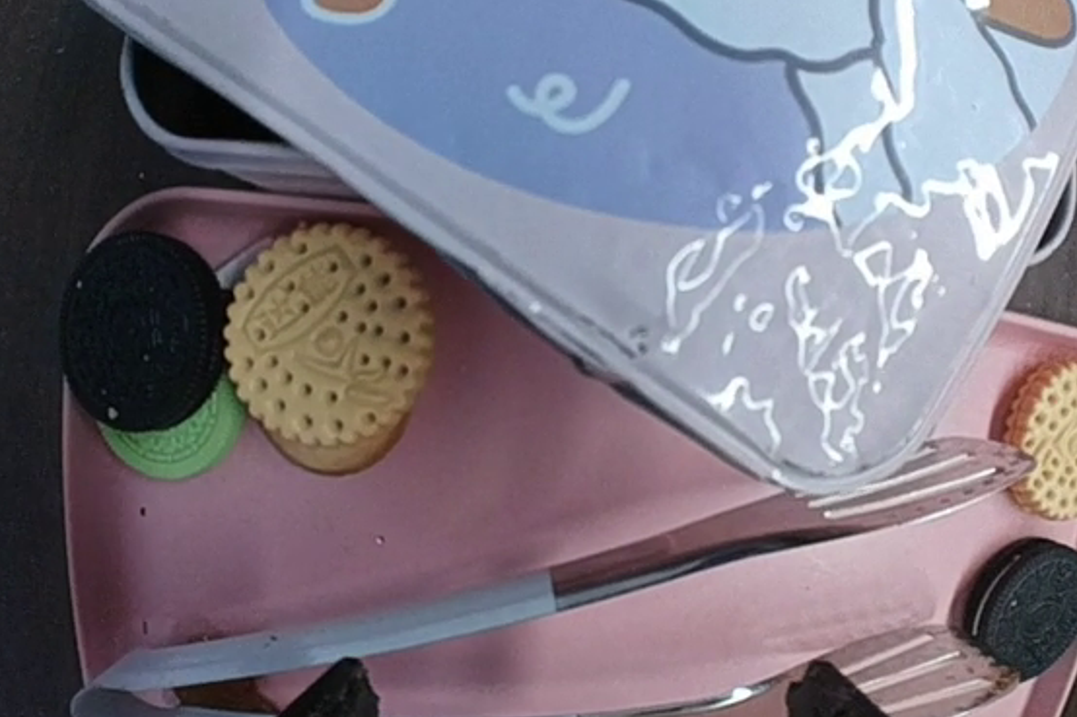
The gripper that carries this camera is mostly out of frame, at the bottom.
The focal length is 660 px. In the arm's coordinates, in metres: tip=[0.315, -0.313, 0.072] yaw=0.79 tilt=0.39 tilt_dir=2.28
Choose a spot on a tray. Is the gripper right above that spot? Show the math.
Tray: at (523, 469)
Where the gripper would land: (578, 623)
Gap right in the image ≈ -0.011 m
Gap up in the image ≈ 0.026 m
Image right, in the arm's axes = (cos(yaw), sin(yaw)) = (cos(0.79), sin(0.79)) = (0.704, 0.710)
Image up, in the arm's axes = (-sin(yaw), cos(yaw)) = (-0.710, 0.704)
Move = gap right * image right + gap up * image up = -0.011 * (0.704, 0.710) + 0.026 * (-0.710, 0.704) = (-0.026, 0.010) m
New position = tip + move = (0.315, -0.313) + (-0.026, 0.010) = (0.289, -0.303) m
Distance to move = sqrt((-0.026)^2 + 0.010^2) = 0.028 m
Lined up (within 0.02 m)? 0.028 >= 0.02, so no
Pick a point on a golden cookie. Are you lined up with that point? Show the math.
Golden cookie: at (1068, 414)
Where the gripper would land: (578, 623)
Gap right in the image ≈ 0.139 m
Gap up in the image ≈ 0.036 m
Image right, in the arm's axes = (cos(yaw), sin(yaw)) = (cos(0.79), sin(0.79)) = (0.704, 0.710)
Image up, in the arm's axes = (-sin(yaw), cos(yaw)) = (-0.710, 0.704)
Move = gap right * image right + gap up * image up = 0.139 * (0.704, 0.710) + 0.036 * (-0.710, 0.704) = (0.072, 0.124) m
New position = tip + move = (0.315, -0.313) + (0.072, 0.124) = (0.387, -0.189) m
Distance to move = sqrt(0.072^2 + 0.124^2) = 0.143 m
Lined up (within 0.02 m)? 0.143 >= 0.02, so no
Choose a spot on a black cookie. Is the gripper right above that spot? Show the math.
Black cookie: at (1033, 595)
Where the gripper would land: (578, 623)
Gap right in the image ≈ 0.133 m
Gap up in the image ≈ -0.016 m (as if seen from straight overhead; perspective puts the point's pixel above the landing spot)
Image right, in the arm's axes = (cos(yaw), sin(yaw)) = (cos(0.79), sin(0.79)) = (0.704, 0.710)
Image up, in the arm's axes = (-sin(yaw), cos(yaw)) = (-0.710, 0.704)
Move = gap right * image right + gap up * image up = 0.133 * (0.704, 0.710) + (-0.016) * (-0.710, 0.704) = (0.105, 0.083) m
New position = tip + move = (0.315, -0.313) + (0.105, 0.083) = (0.420, -0.230) m
Distance to move = sqrt(0.105^2 + 0.083^2) = 0.134 m
Lined up (within 0.02 m)? 0.134 >= 0.02, so no
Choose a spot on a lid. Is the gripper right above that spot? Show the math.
Lid: at (747, 129)
Where the gripper would land: (578, 623)
Gap right in the image ≈ 0.022 m
Gap up in the image ≈ 0.085 m
Image right, in the arm's axes = (cos(yaw), sin(yaw)) = (cos(0.79), sin(0.79)) = (0.704, 0.710)
Image up, in the arm's axes = (-sin(yaw), cos(yaw)) = (-0.710, 0.704)
Move = gap right * image right + gap up * image up = 0.022 * (0.704, 0.710) + 0.085 * (-0.710, 0.704) = (-0.045, 0.075) m
New position = tip + move = (0.315, -0.313) + (-0.045, 0.075) = (0.270, -0.238) m
Distance to move = sqrt((-0.045)^2 + 0.075^2) = 0.087 m
Lined up (within 0.02 m)? 0.087 >= 0.02, so no
